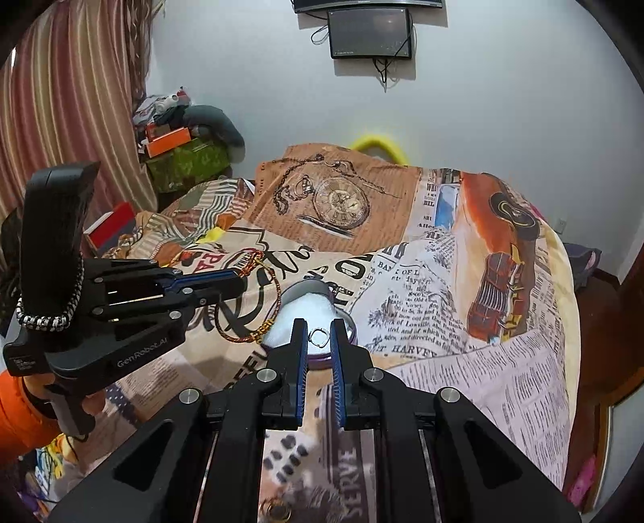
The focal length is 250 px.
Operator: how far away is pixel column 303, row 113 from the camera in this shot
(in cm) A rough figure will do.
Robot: Close to 123 centimeters.
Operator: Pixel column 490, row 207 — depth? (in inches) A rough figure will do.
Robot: Around 18 inches.
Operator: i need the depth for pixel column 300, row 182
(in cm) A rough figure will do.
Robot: I'd say 54 centimeters.
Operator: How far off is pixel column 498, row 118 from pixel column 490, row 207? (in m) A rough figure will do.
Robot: It's about 0.81 meters.
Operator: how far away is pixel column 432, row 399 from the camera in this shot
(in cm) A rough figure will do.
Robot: I'd estimate 7 centimeters.
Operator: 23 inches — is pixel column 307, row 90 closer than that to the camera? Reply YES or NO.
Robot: NO
